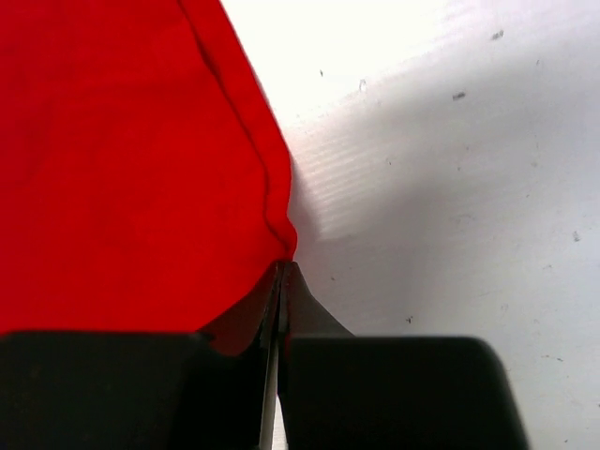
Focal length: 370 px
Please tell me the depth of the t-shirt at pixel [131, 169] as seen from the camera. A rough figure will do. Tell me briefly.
Close to 0.17 meters.
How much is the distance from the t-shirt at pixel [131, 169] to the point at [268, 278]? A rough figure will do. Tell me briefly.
That's roughly 0.09 meters.
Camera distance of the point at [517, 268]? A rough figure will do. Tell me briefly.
The camera is 0.15 meters from the point at [517, 268].
